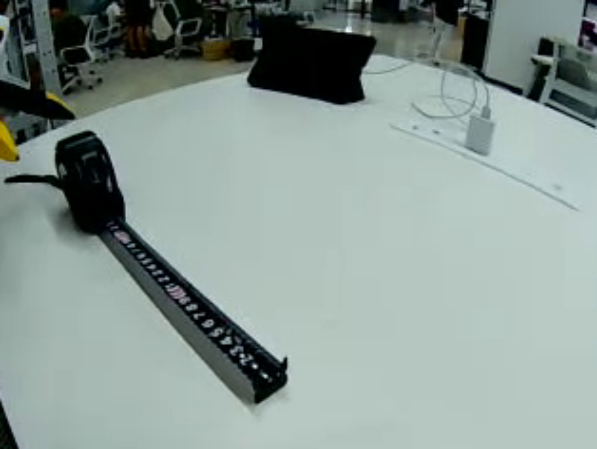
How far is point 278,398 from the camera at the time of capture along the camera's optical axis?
218 mm

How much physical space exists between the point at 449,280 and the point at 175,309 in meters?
0.214

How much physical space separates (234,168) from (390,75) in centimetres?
64.3

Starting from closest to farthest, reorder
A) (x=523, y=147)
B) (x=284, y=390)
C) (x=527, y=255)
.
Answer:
(x=284, y=390) < (x=527, y=255) < (x=523, y=147)

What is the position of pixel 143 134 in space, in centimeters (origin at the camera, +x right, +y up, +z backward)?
(-23.0, 14.3, -57.0)

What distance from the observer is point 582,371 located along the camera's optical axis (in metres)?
0.234

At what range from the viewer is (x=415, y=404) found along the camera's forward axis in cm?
21.7

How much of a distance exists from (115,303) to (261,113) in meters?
0.438

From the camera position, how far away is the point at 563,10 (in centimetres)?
386.4

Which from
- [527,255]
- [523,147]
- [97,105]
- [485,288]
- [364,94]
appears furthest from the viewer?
[97,105]

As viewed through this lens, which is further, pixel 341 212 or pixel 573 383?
pixel 341 212

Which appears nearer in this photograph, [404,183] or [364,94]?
[404,183]

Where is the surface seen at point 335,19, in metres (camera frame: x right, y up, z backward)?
(0.571, 3.049, -5.439)

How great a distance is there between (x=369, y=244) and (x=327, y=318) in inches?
3.87

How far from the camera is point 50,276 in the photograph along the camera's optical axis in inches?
11.83

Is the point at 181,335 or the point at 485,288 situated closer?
the point at 181,335

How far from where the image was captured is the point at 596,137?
2.520ft

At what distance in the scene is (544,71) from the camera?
272.5 cm

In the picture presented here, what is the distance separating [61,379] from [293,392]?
153mm

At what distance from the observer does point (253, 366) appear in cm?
22.2

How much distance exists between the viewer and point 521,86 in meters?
4.531

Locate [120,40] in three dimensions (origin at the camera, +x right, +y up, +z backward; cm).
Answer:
(-232.4, 258.3, -471.8)

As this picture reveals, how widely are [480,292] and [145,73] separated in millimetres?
4528
